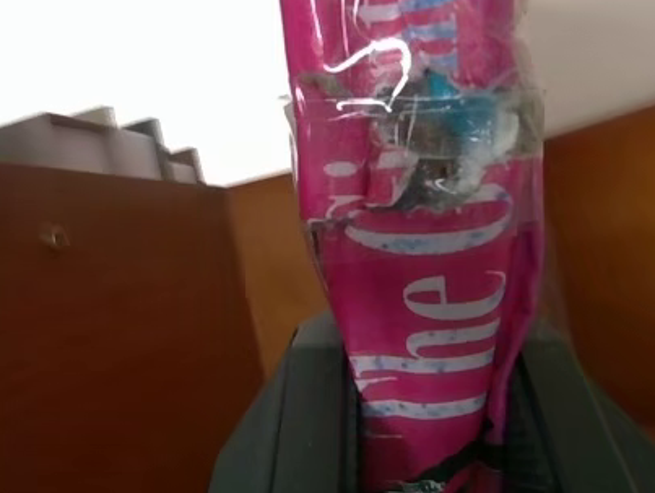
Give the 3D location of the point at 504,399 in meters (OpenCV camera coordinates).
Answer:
(0.020, 0.017, 0.070)

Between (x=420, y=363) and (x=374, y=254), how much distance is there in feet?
0.040

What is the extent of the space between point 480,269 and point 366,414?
2.0 cm

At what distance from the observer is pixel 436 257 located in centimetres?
6.1

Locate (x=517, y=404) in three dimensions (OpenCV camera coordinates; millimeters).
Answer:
(20, 17, 67)

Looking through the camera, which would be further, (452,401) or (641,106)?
(641,106)

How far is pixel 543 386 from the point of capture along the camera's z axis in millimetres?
67

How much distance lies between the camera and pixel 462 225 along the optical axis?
61 mm

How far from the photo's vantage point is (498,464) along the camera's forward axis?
2.81 inches

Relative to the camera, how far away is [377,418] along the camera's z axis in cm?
6.7

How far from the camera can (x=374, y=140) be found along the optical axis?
61 mm

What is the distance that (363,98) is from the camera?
0.201 ft

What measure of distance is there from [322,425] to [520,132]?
0.114 ft

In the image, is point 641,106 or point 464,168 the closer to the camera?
point 464,168

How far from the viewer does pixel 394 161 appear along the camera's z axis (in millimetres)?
61

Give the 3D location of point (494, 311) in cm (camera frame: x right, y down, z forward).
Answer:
(1.7, 0.7, 6.4)

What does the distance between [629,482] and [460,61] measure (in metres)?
0.043

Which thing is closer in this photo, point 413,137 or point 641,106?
point 413,137

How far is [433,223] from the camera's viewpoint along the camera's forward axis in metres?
0.061
